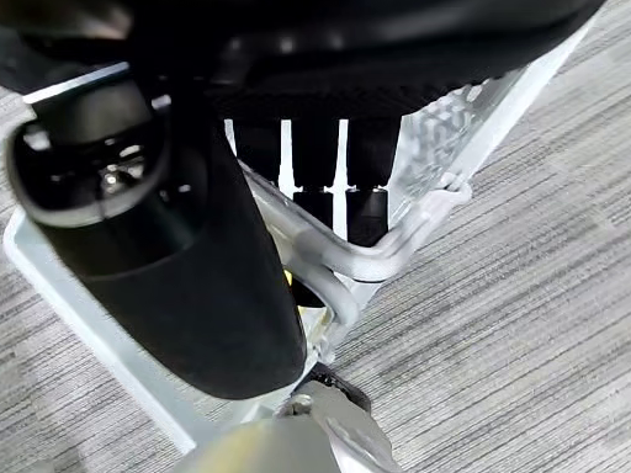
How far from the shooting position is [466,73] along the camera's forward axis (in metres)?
0.06

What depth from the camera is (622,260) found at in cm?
58.7

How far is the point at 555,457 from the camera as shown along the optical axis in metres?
0.54

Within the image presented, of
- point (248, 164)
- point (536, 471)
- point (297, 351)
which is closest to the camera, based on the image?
point (297, 351)

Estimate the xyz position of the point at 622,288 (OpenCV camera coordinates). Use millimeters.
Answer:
(453, 77, 579)

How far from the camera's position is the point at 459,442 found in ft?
1.82

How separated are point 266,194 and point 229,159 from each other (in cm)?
5.1

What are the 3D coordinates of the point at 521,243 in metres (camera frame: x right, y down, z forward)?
(0.321, 0.010, 0.605)

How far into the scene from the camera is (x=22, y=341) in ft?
2.10

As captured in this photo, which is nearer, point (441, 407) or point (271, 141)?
point (271, 141)

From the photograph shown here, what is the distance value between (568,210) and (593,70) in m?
0.25

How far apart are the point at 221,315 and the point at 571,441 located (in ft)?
2.19

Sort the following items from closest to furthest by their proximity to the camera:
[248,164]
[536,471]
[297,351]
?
1. [297,351]
2. [248,164]
3. [536,471]

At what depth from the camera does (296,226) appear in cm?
10.4

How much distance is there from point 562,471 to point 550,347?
0.17 m

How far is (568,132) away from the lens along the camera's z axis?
2.078 ft

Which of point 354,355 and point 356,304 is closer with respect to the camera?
point 356,304

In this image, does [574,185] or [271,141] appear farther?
[574,185]

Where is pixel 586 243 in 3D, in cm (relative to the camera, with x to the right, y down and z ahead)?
(41.2, 1.0, 59.7)

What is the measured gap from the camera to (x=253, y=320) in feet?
0.23

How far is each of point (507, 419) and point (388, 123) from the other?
0.59 m

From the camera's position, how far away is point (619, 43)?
0.66 m

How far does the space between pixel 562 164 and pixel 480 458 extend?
0.47 m
